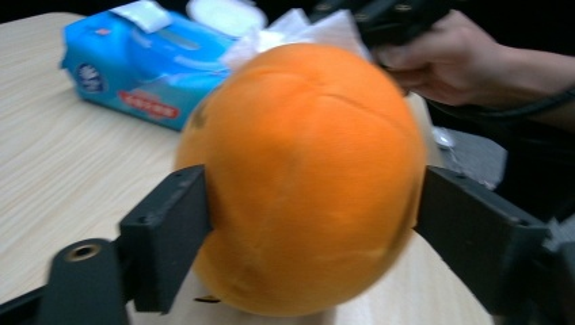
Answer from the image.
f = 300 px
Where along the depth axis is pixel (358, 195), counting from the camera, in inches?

3.3

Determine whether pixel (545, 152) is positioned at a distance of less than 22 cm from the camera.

no

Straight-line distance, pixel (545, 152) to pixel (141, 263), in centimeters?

37.1

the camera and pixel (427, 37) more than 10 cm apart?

yes

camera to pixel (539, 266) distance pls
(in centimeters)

6.4

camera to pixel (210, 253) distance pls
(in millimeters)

97

